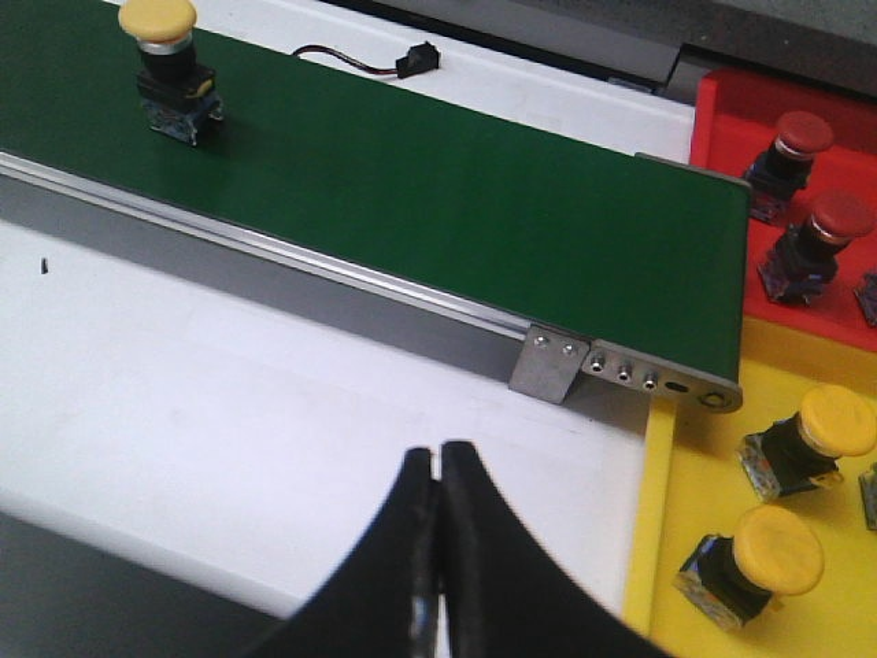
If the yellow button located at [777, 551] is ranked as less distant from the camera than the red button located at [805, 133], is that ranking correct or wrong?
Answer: correct
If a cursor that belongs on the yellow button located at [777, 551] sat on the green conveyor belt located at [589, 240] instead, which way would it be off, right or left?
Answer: left
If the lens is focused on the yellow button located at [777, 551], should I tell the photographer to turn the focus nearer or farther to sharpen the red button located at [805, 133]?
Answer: farther
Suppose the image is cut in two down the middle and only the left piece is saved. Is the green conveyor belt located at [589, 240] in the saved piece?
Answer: no
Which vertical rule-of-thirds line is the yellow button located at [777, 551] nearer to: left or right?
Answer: right
